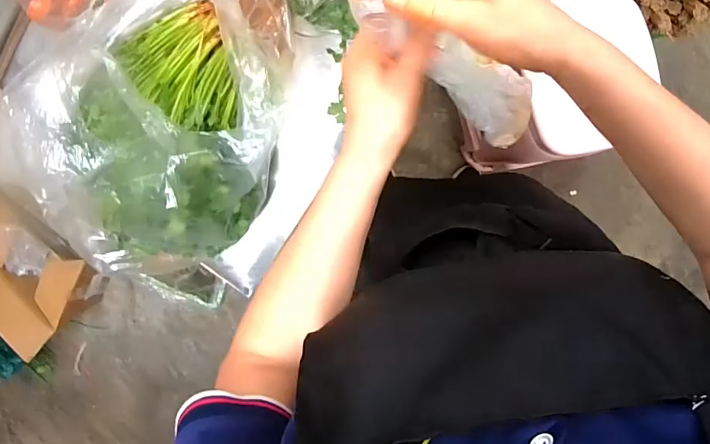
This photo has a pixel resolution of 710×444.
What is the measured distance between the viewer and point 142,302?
4.880 ft

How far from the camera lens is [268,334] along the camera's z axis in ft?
1.108

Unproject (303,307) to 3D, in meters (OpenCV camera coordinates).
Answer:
(-0.038, 0.063, 0.339)

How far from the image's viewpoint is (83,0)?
542 millimetres

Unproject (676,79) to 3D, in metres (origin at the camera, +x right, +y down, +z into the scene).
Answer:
(1.210, -0.504, 1.405)

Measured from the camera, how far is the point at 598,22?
2.497 feet

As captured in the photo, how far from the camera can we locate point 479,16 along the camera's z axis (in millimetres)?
229

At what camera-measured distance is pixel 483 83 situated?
0.416 meters

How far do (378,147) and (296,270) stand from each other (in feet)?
0.351

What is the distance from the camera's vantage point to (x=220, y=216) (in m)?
0.542

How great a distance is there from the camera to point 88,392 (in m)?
1.646

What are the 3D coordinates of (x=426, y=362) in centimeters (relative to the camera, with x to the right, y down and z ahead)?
(3.4, 6.9, 22.2)

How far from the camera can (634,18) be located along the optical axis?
0.747 meters
